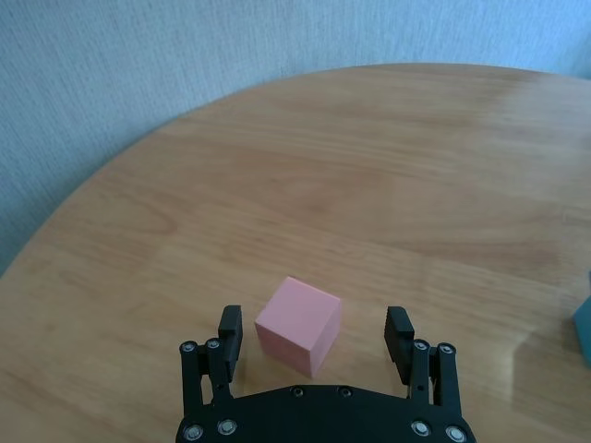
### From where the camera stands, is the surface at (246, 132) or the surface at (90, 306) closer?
The surface at (90, 306) is closest.

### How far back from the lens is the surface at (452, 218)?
0.246 m, roughly.

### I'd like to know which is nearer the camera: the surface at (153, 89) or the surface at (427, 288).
Should be the surface at (427, 288).

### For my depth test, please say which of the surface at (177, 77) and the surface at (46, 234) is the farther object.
Looks like the surface at (177, 77).

